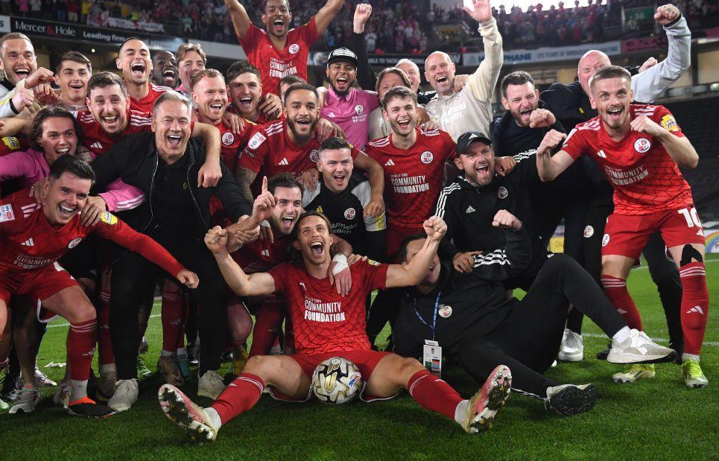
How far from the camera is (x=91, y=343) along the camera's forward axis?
13.4 feet

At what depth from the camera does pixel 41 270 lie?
4108mm

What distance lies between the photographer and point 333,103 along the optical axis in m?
6.26

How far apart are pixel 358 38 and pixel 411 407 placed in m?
4.28

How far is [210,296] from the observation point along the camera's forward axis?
4.35 metres

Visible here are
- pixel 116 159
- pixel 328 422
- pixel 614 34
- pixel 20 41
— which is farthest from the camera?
pixel 614 34

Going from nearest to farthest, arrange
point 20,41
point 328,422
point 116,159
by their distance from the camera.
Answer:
point 328,422 < point 116,159 < point 20,41

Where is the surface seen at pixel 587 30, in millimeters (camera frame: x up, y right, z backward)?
(8906, 10167, -27931)

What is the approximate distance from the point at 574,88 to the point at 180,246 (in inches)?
151

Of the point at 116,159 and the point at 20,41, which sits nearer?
the point at 116,159

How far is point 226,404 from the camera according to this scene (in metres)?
3.33

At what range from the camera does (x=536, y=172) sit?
5.07m

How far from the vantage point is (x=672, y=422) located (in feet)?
11.0

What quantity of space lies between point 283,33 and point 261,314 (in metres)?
3.33

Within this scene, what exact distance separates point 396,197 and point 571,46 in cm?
2576

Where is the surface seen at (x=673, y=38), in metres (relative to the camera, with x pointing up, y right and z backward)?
(1.65, 2.70, -5.39)

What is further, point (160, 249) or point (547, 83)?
point (547, 83)

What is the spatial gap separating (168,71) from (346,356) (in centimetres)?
425

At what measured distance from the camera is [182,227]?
14.7 ft

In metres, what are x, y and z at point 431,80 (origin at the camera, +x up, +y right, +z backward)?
(1.46, 0.71, -6.10)

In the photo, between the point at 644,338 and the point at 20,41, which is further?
the point at 20,41

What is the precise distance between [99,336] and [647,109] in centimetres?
433

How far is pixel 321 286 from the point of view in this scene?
417 centimetres
